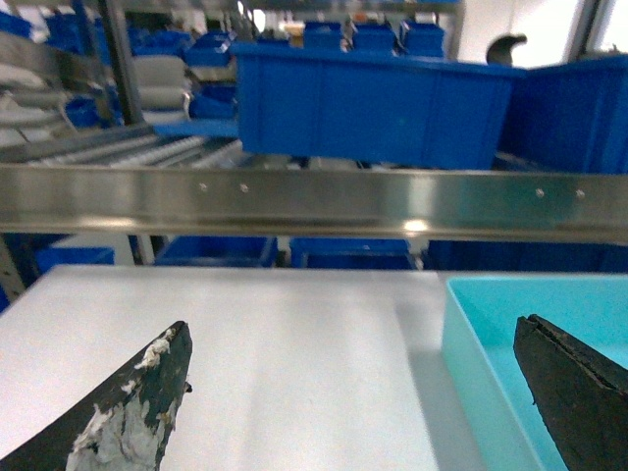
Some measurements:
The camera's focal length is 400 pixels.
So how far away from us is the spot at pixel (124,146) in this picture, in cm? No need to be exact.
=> I'd estimate 100 centimetres.
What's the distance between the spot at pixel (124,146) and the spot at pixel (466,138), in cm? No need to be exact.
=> It's about 82 centimetres.
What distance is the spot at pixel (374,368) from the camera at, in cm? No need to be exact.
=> About 46 centimetres.
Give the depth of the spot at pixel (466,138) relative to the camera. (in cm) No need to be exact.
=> Depth: 67 centimetres.
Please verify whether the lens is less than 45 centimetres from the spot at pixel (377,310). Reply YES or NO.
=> NO
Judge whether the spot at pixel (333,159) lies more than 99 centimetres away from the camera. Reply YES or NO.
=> NO
